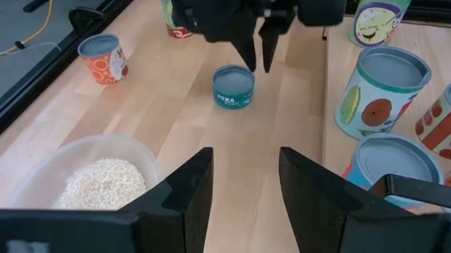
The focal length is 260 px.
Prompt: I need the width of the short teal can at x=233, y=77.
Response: 5.8 cm.

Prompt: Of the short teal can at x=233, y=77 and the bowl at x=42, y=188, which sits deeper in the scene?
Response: The short teal can.

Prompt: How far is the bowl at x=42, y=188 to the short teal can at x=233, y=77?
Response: 27.7 cm.

